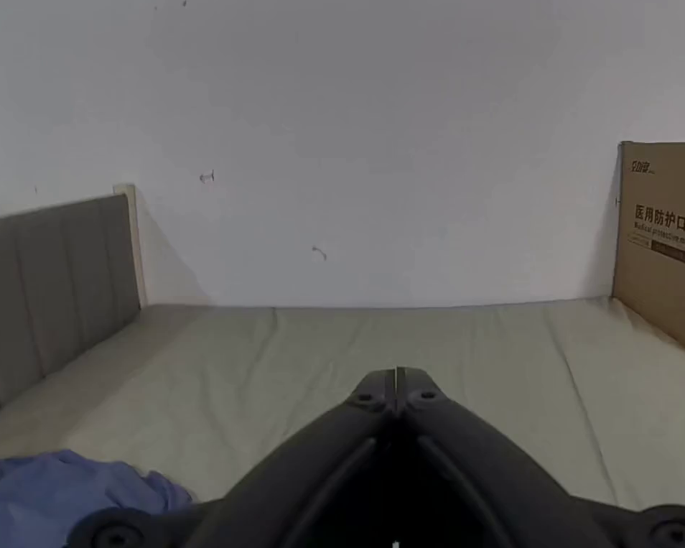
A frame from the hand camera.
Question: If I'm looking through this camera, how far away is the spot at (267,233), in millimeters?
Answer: It's 1183 mm away.

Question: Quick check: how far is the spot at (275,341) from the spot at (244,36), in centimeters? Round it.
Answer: Best guess: 85 cm.

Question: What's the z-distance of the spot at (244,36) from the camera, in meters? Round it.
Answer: Estimated at 1.02 m.

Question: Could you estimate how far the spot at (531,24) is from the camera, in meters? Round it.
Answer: 0.93 m from the camera.

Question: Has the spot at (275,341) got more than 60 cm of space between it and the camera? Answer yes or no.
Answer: yes

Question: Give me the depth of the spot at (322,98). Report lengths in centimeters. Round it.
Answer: About 106 cm from the camera.

